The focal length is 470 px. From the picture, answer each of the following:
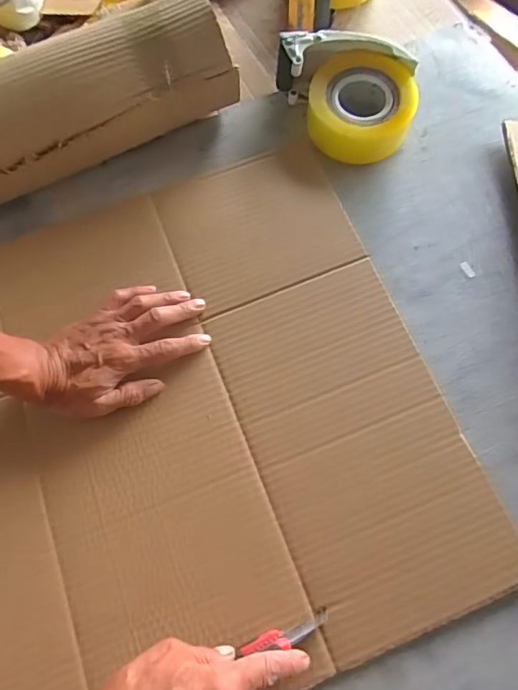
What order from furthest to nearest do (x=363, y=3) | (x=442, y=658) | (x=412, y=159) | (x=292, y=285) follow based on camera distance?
1. (x=363, y=3)
2. (x=412, y=159)
3. (x=292, y=285)
4. (x=442, y=658)

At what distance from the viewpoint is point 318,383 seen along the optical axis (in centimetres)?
47.7

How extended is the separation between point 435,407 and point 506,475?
9.0cm

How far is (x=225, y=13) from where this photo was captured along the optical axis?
0.654 meters

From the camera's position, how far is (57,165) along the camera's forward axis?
1.674ft

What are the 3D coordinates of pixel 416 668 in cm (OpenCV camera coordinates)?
(13.3, 27.3, 39.8)

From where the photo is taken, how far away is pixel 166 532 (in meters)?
0.434

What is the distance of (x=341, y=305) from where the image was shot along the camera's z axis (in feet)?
1.642

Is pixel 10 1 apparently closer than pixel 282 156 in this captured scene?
No

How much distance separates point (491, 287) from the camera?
0.512 meters

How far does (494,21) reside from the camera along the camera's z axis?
1.167 meters

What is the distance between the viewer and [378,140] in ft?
1.728

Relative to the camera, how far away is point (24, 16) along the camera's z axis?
69.5cm

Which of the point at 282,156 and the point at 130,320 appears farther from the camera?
the point at 282,156

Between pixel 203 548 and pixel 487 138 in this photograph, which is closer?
pixel 203 548

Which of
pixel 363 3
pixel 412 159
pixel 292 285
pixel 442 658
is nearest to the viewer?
pixel 442 658

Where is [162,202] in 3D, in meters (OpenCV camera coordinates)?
(-0.112, -0.165, 0.548)

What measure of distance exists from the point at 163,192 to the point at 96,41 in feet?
0.520

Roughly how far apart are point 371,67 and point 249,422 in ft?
1.406

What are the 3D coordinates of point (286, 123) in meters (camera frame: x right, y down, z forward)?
(0.034, -0.270, 0.574)

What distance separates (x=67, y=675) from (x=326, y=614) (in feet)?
0.730

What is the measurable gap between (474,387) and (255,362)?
0.223 meters

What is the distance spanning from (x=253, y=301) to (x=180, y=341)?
9.1 centimetres
